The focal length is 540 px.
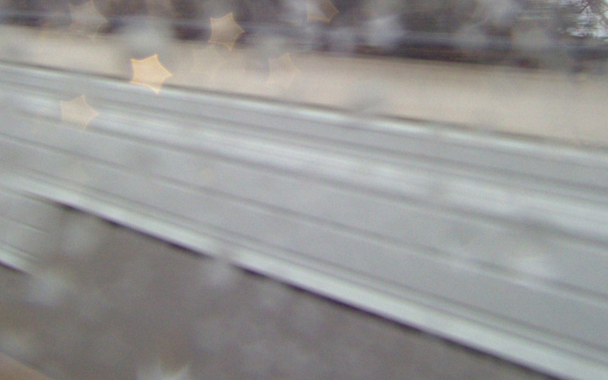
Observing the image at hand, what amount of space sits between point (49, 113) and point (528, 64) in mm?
8024

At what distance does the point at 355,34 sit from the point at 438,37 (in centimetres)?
38

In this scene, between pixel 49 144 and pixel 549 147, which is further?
pixel 49 144

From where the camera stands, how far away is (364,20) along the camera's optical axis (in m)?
2.45

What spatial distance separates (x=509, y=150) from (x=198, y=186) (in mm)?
1478

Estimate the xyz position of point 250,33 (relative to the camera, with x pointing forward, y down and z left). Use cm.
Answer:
(1184, -334, 119)

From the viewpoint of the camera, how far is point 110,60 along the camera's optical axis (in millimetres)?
13271

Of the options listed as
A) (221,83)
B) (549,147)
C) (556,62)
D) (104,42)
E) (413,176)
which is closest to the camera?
(549,147)

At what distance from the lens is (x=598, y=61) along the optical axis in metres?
7.97

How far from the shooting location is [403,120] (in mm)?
2293

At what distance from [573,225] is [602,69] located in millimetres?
7109

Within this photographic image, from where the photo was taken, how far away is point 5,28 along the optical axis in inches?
144

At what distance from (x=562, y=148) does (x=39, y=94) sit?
9.83 ft

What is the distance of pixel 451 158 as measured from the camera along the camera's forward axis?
2.16m

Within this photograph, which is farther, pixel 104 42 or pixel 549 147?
pixel 104 42

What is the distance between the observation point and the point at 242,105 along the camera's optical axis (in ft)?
8.53

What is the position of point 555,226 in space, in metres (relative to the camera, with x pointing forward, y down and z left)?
(1.96, 0.12, -0.89)

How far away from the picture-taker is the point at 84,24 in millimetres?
14202

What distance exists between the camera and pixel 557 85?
329 inches

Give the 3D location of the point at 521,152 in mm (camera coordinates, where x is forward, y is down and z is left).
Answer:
(2031, -133, -800)

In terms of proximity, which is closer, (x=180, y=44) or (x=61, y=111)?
(x=61, y=111)

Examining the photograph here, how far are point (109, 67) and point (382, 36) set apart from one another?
486 inches

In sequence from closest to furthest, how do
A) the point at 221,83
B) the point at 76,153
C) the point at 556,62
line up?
the point at 76,153, the point at 556,62, the point at 221,83
